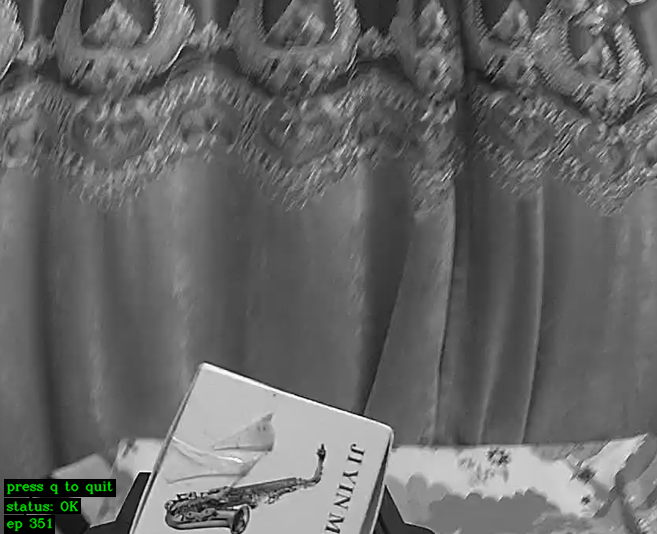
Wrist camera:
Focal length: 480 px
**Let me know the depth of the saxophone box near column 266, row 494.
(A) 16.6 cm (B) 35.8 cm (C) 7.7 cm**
(C) 7.7 cm

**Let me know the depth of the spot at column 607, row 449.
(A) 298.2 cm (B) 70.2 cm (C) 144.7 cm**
(B) 70.2 cm

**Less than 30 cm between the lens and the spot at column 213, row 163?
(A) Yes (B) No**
(B) No

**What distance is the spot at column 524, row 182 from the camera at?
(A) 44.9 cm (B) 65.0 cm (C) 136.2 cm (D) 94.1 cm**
(B) 65.0 cm

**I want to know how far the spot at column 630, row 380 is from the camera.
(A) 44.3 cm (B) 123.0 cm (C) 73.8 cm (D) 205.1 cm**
(C) 73.8 cm

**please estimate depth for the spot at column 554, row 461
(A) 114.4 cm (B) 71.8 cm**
(B) 71.8 cm

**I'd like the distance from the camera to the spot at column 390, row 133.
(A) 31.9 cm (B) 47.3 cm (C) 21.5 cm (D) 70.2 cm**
(D) 70.2 cm

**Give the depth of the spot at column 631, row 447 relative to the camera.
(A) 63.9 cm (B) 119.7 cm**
(A) 63.9 cm

